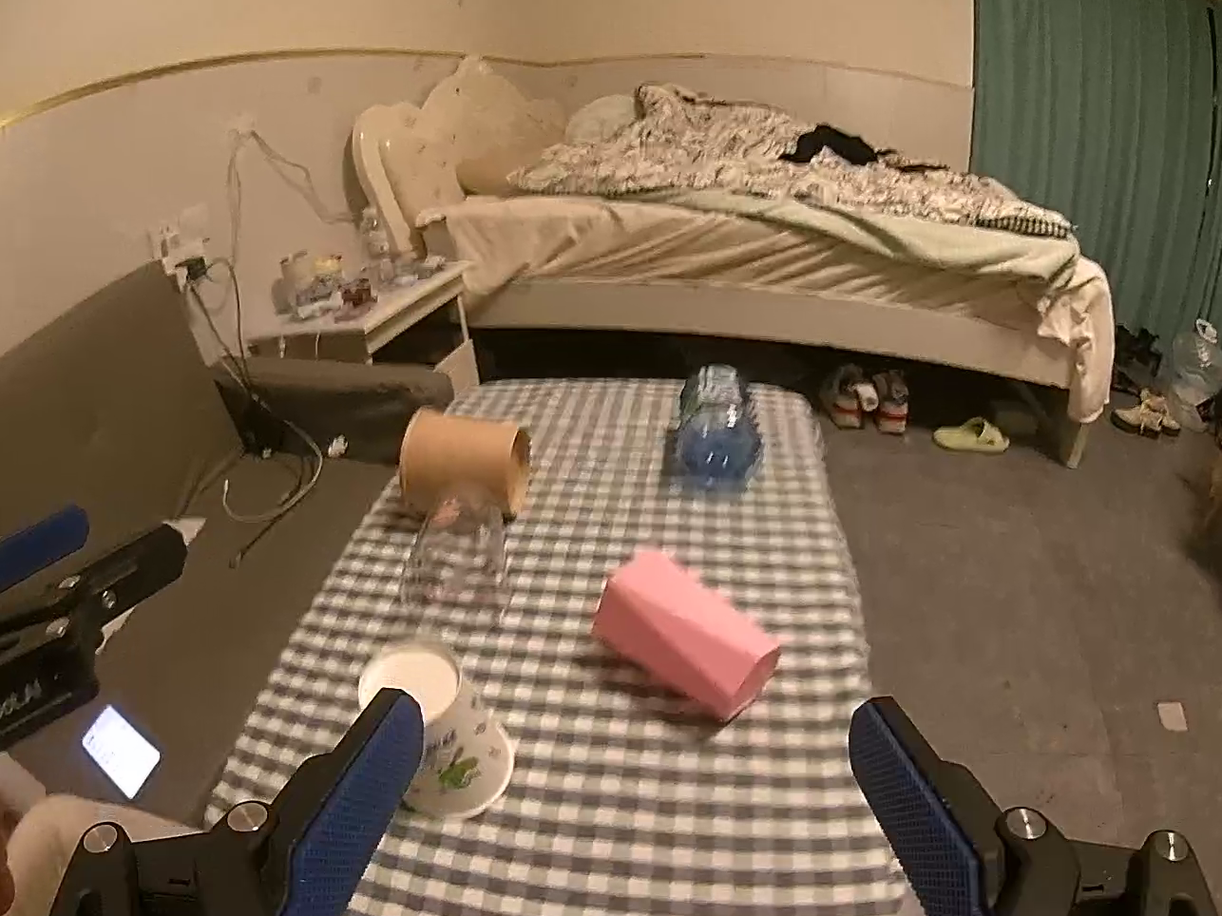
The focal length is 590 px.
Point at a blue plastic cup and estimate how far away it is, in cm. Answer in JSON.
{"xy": [716, 436], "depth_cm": 47.1}
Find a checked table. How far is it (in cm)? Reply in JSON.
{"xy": [639, 849], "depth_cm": 26.5}
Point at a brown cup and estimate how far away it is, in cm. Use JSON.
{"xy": [464, 467], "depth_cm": 42.6}
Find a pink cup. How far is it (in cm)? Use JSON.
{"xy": [685, 645], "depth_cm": 30.8}
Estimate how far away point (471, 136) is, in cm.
164.4
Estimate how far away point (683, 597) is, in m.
0.323
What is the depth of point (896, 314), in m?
1.304
